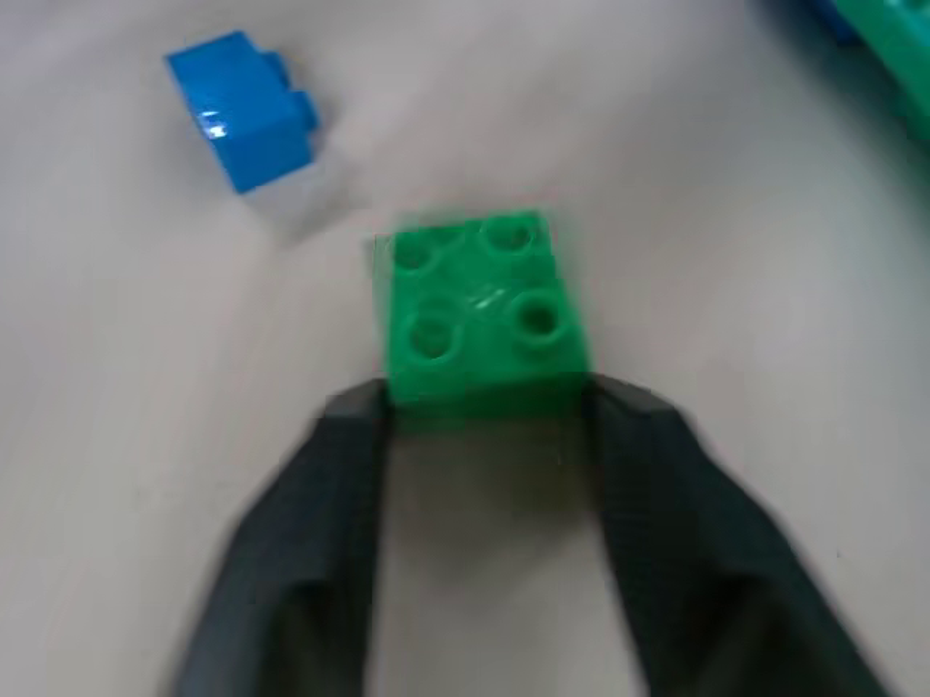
Edge to edge, the square green block @ column 480, row 318 spans 29 mm.
From the look of it, the square green block @ column 480, row 318 is 89 mm from the camera.
